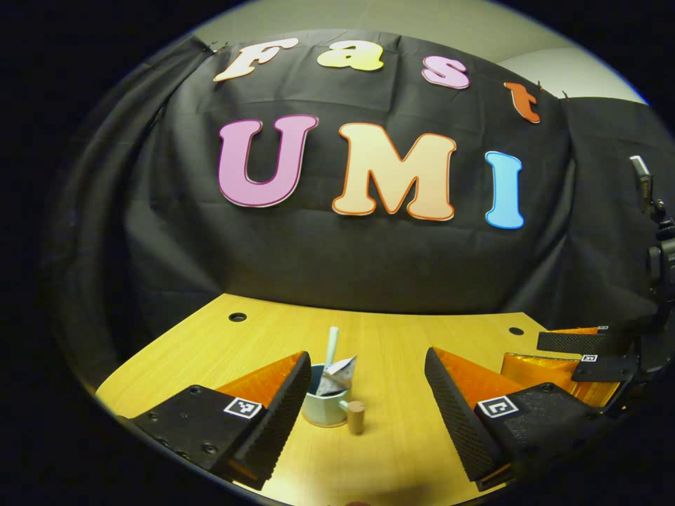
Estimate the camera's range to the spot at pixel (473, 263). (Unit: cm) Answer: 60.1
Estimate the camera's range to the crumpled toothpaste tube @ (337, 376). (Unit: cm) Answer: 23.4
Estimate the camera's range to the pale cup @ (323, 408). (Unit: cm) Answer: 22.7
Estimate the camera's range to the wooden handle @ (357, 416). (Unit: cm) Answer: 20.1
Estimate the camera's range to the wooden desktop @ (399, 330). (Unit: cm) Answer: 55.2
